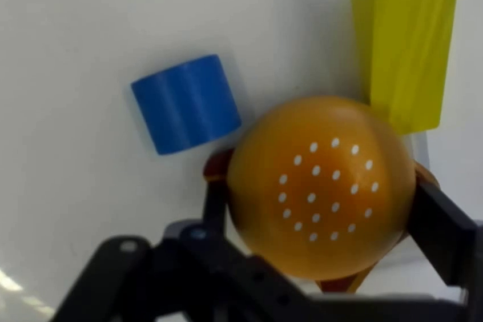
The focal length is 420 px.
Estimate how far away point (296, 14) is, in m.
0.167
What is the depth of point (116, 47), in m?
0.166
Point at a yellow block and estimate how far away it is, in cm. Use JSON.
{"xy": [407, 45], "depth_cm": 14.4}
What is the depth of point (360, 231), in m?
0.144
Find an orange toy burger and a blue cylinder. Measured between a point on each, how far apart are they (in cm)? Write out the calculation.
Orange toy burger: at (323, 143), depth ~ 14.2 cm
Blue cylinder: at (187, 104), depth ~ 14.4 cm
Difference across the image ~ 4.8 cm
Depth difference = 14.4 - 14.2 = 0.2 cm
Total distance = sqrt(difference across the image**2 + depth difference**2) = sqrt(4.8**2 + 0.2**2) = 4.8 cm
